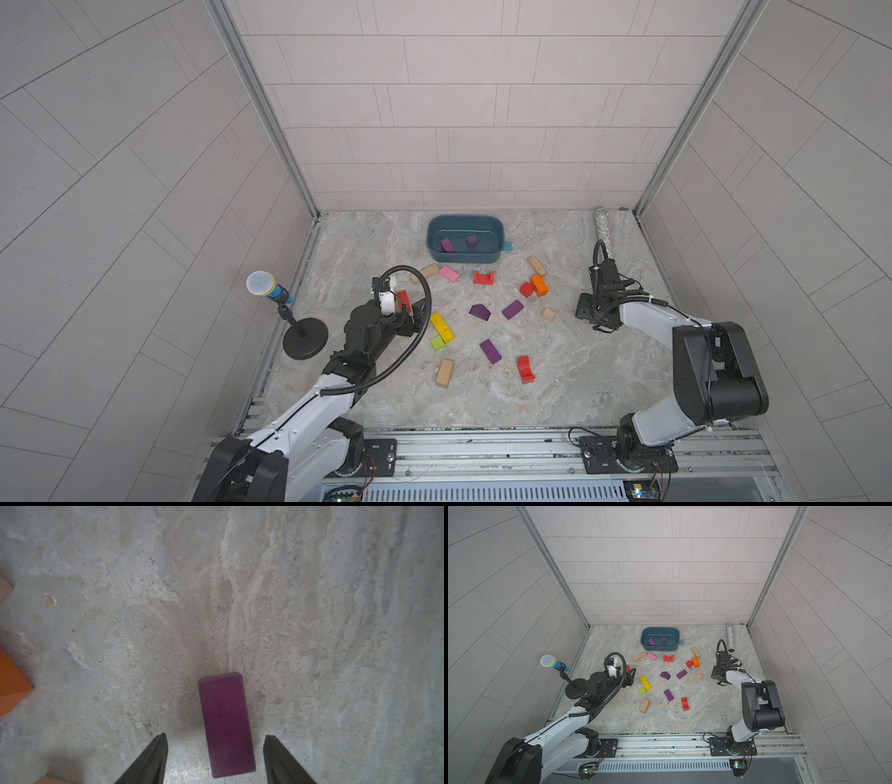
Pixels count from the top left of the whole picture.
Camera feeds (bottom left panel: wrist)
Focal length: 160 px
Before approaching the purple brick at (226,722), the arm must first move 0.6cm right and 0.7cm up.
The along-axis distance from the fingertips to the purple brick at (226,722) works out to 0.6cm.
